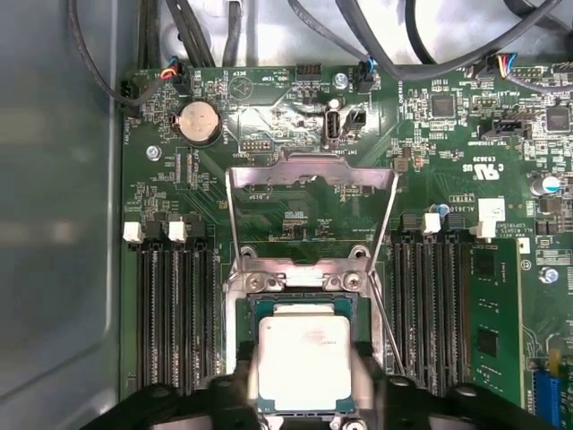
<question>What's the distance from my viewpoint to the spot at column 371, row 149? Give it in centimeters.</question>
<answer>17.8 cm</answer>
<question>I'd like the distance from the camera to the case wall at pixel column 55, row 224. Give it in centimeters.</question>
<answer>13.1 cm</answer>
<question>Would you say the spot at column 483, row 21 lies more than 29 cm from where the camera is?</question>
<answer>no</answer>
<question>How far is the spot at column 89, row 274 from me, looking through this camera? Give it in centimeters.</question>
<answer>15.4 cm</answer>
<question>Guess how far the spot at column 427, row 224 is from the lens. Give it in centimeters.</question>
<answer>15.6 cm</answer>
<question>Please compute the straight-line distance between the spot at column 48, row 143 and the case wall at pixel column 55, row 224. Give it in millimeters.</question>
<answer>29 mm</answer>
